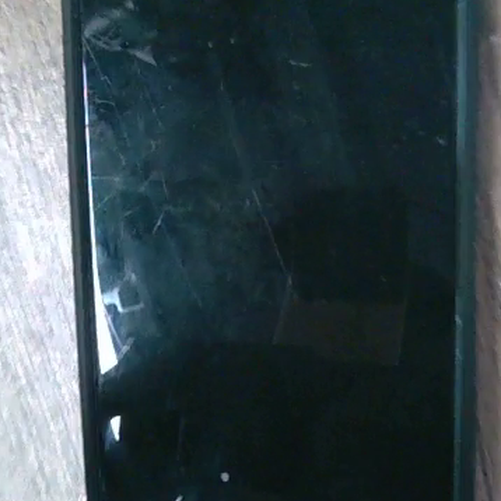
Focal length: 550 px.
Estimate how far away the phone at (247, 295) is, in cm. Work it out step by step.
Real size ~ 7.9 cm
Edges: (77, 295), (472, 295)
Apparent size = 472 - 77 = 395 px
Distance = focal length * real size / apparent size = 550 * 7.9 / 395 = 11.0 cm
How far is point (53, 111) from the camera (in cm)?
11.7
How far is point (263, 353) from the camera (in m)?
0.110
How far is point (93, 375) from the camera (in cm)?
11.5
